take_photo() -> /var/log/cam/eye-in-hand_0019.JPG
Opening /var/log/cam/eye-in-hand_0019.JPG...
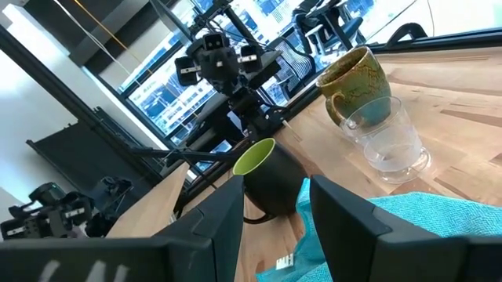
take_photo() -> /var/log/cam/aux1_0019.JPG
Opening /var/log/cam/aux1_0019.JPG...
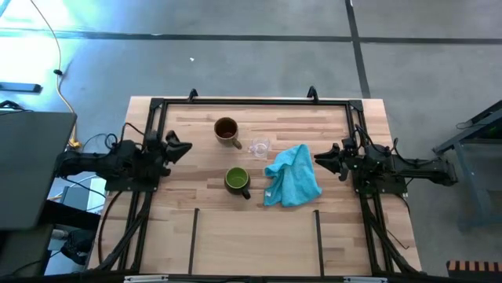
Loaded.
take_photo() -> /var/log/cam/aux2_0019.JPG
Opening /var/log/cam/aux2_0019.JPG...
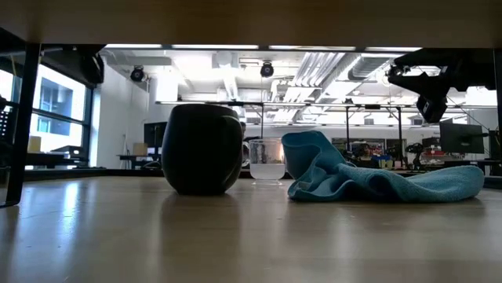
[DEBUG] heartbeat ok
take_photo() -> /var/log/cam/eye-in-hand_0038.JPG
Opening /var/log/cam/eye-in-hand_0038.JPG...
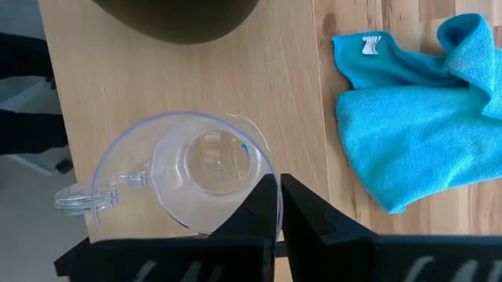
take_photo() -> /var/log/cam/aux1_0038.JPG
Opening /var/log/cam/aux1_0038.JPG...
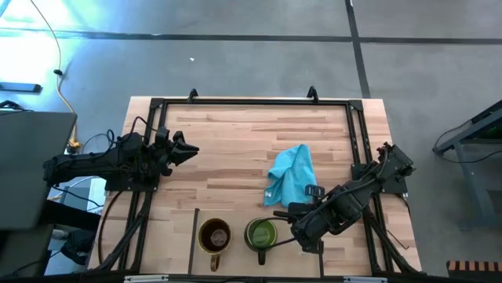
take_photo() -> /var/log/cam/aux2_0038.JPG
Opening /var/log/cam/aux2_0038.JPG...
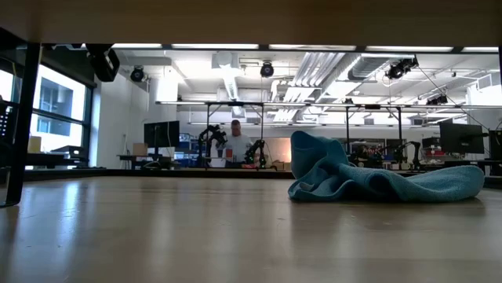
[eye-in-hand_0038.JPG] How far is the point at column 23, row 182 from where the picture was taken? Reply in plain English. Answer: The point at column 23, row 182 sits about 1.18m away.
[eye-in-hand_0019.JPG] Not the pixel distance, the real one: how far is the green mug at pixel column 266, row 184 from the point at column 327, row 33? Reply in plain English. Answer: Roughly 3.50m in a straight line.
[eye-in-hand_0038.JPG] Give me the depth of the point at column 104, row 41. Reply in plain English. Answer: It's about 0.19m away.
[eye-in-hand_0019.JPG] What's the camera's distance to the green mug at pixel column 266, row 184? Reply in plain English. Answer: Approximately 0.37m.
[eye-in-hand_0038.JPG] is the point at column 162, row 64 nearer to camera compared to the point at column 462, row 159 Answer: yes
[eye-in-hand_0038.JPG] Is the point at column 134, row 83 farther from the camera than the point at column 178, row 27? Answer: yes
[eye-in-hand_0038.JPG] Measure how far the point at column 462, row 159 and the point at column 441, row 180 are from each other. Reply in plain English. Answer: Somewhere around 0.04m.
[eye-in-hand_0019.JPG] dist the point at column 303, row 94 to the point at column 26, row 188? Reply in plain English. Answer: Approximately 3.16m.
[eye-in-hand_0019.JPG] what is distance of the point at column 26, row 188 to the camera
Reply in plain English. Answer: Its depth is about 2.60m.
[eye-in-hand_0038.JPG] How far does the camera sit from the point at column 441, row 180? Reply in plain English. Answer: The camera is 0.32m from the point at column 441, row 180.
